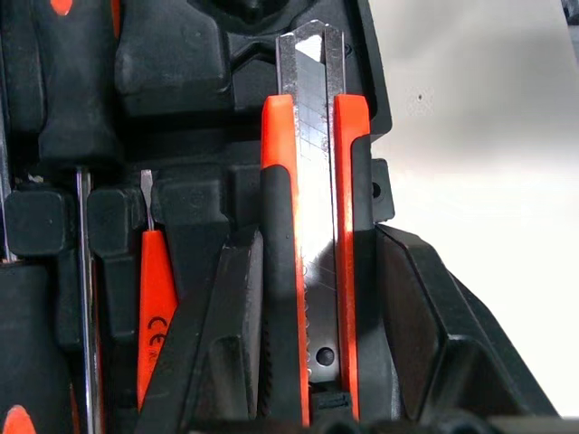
Question: Judging from the image, how far is the point at x=293, y=398 from the point at x=341, y=391, in cm?
Answer: 1.5

Question: Estimate the true distance between the point at x=405, y=146 and the point at x=504, y=146. Give it in cm.
Answer: 4.2

Question: Straight-line distance, the point at x=296, y=73 to the point at x=556, y=309, in cm?
Answer: 12.7

Question: Estimate how far from the lens the point at x=293, y=398 is. Give it in cm.
Answer: 9.2

Question: Quick one: depth of the point at x=296, y=73, in cm?
Answer: 10.9

Question: Okay, the point at x=341, y=391 versus the point at x=504, y=146: which one's closer to the camera?
Answer: point at x=341, y=391

Question: Is the gap between the camera and the point at x=127, y=36 smaller than 8 cm? Write 1 for yes and 0 for no.
Answer: 0

